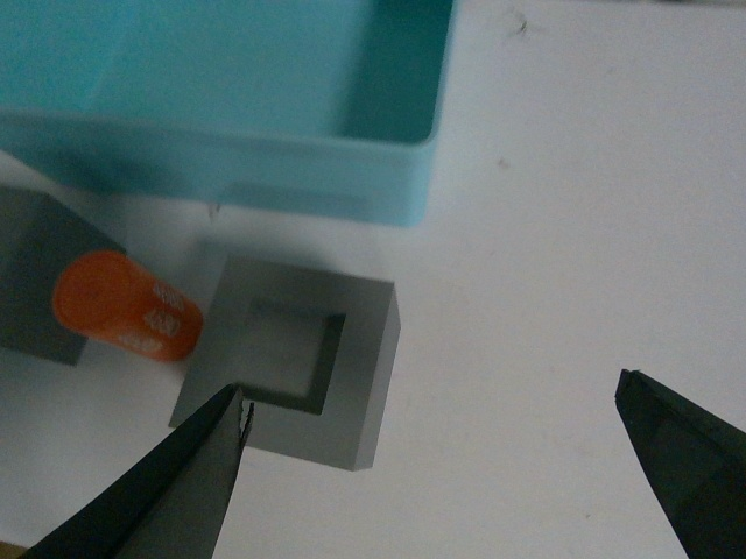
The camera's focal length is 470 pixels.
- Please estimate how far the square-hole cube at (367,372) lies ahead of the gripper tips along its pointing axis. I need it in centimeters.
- 9.0 cm
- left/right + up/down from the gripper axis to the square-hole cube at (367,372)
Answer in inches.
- 0.4 in left and 2.9 in down
